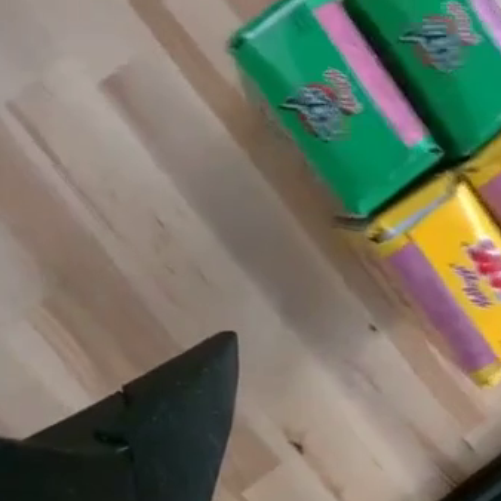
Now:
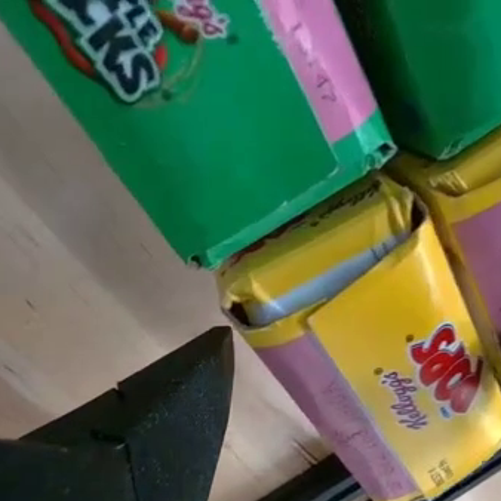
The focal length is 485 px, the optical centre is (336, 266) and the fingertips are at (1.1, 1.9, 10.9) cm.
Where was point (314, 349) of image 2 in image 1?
[415, 250]
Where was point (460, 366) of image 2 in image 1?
out of view
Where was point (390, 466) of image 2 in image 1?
[473, 337]
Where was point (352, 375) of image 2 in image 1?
[437, 267]
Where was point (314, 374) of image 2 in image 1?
[417, 268]
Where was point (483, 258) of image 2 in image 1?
out of view
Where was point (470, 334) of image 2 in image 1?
out of view
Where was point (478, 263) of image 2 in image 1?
out of view
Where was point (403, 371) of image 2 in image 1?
[466, 265]
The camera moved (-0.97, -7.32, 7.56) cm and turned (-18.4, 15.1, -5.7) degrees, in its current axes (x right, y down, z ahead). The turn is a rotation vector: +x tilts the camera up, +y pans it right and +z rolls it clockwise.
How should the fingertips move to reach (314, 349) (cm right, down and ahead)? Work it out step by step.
In image 1: (415, 250)
Lens distortion: small
With the camera's turn undone = (415, 250) rotated by (18.4, -15.1, 5.7) degrees = (296, 89)
Disparity in y = 89 - 349 = -260 px
Pixels from centre = 89 - 266 = -177 px
Depth = (focal length × move down - pixels from centre × move ahead) / disparity = (485 × (-7.32) - (-177) × 7.56) / (-260) = (-3550.2 - (-1338.12)) / (-260) = -2212.08 / (-260) = 8.5 cm
Right of the camera = (x - centre x) × depth / focal length = (314 - 336) × 8.5 / 485 = -0.4 cm
Down from the camera = (y - centre y) × depth / focal length = (349 - 266) × 8.5 / 485 = 1.5 cm
From the fingertips = (right, down, depth) - fingertips = (-0.4, 1.5, 8.5) - (1.1, 1.9, 10.9) = (-1.5, -0.4, -2.4) cm
Between the fingers? maybe
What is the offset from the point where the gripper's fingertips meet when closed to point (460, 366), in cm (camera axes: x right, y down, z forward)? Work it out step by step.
In image 1: out of view, so can't triangulate
Estimated depth ≈ 9.9 cm
Right of the camera = (x - centre x) × depth / focal length = (460 - 336) × 9.9 / 485 = 2.5 cm
Down from the camera = (y - centre y) × depth / focal length = (366 - 266) × 9.9 / 485 = 2.0 cm
From the fingertips = (right, down, depth) - fingertips = (2.5, 2.0, 9.9) - (1.1, 1.9, 10.9) = (1.4, 0.1, -1.0) cm
Between the fingers? yes
